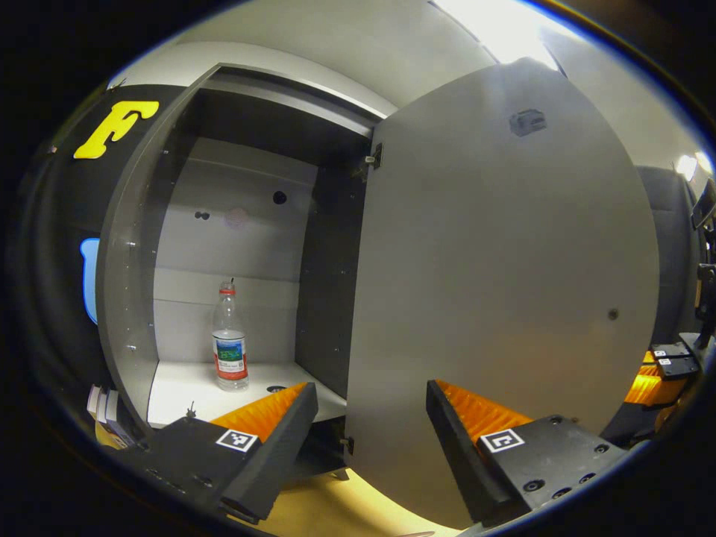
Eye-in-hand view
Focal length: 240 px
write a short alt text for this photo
A robot gripper in front of an open grey cabinet with a single plastic bottle inside.
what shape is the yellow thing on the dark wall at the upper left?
like a letter f
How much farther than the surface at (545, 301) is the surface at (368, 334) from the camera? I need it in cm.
17.7 centimetres.
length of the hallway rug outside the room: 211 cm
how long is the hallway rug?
The hallway rug is 211 cm long.
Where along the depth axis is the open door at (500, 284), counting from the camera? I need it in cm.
19.0 centimetres.
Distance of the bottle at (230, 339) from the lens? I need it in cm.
35.7 centimetres.
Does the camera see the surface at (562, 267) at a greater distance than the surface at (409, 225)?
No.
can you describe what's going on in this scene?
A fisheye view shows a grey cabinet with its door swung open to the right and a clear bottle with a red cap standing inside. Two black and orange gripper fingers with square printed markers reach in from the bottom. Colourful letter-like shapes sit on a dark surface to the left, and bright lights shine overhead.
